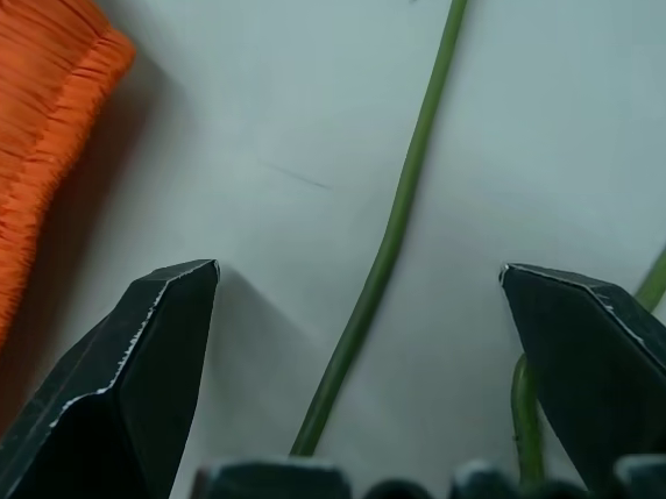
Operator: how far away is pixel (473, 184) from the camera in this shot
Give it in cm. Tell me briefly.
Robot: I'd say 11.3 cm.
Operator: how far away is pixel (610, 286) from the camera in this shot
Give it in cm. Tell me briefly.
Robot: I'd say 7.3 cm.
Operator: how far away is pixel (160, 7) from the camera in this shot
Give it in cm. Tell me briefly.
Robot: I'd say 13.5 cm.
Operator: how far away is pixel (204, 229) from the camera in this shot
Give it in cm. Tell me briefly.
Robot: I'd say 11.5 cm.
